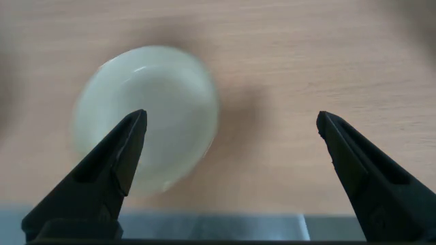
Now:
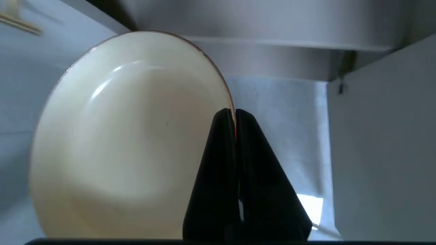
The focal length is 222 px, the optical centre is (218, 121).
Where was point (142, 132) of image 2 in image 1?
out of view
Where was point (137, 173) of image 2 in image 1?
out of view
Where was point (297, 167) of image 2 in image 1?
out of view
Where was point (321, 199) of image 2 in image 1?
out of view
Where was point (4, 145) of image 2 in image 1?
out of view
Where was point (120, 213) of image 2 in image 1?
out of view
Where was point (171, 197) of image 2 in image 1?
out of view
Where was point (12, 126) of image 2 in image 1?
out of view
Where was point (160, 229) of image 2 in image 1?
out of view
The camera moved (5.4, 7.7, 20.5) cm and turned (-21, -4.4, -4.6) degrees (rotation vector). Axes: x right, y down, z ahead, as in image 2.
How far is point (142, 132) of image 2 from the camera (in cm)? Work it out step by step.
In image 1: out of view, so can't triangulate
Depth ≈ 16.8 cm
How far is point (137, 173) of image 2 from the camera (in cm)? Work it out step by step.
In image 1: out of view, so can't triangulate
Depth ≈ 16.4 cm
